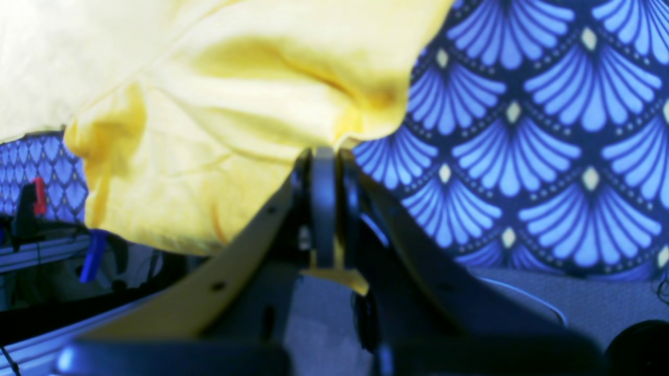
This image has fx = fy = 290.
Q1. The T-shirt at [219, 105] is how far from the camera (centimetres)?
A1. About 14.5 centimetres from the camera.

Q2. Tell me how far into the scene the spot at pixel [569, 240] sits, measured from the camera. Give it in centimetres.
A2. It's roughly 8.6 centimetres from the lens.

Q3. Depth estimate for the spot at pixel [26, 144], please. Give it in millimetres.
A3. 270 millimetres or so.

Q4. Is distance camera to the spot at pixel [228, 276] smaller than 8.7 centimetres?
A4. Yes

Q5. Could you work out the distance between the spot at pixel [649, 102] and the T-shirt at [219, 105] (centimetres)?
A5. Just about 16.1 centimetres.

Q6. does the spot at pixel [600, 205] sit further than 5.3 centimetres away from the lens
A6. Yes

